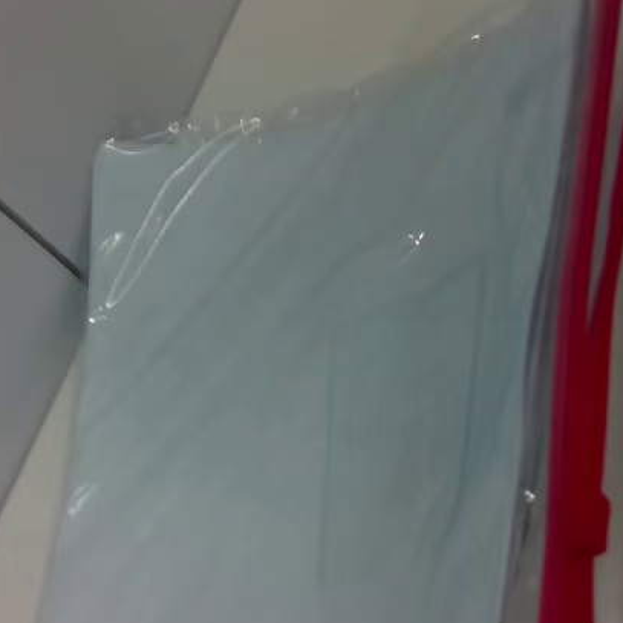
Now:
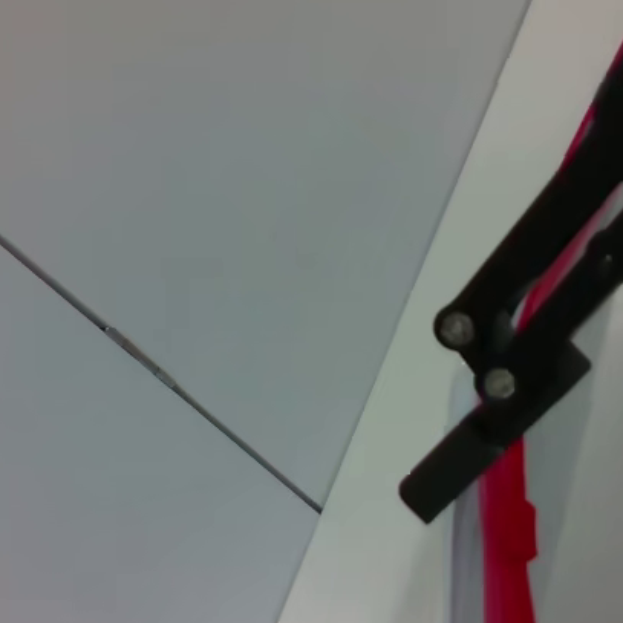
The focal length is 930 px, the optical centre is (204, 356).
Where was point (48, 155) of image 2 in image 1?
out of view
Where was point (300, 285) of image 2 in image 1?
[76, 7]
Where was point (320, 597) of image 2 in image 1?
[96, 389]
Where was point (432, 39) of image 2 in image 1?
out of view
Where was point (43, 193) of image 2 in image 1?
out of view
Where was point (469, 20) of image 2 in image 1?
out of view
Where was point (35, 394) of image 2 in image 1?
out of view
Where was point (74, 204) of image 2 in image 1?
out of view
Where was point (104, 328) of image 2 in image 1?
out of view
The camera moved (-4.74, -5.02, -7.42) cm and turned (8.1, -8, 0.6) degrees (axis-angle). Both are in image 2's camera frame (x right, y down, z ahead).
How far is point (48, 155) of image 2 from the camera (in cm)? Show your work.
In image 1: out of view, so can't triangulate
Estimated depth: about 37.5 cm
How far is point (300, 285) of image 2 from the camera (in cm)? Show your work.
In image 1: (76, 7)
Lens distortion: small
Without the rotation = (76, 7) rotated by (-8.1, 8, -0.6) degrees = (207, 154)
Parallax in y = 154 - 285 = -131 px
Pixels from centre = 154 - 356 = -202 px
Depth = (focal length * move down - pixels from centre * move ahead) / parallax = (930 * (-5.02) - (-202) * (-7.42)) / (-131) = (-4668.6 - 1498.84) / (-131) = -6167.44 / (-131) = 47.1 cm
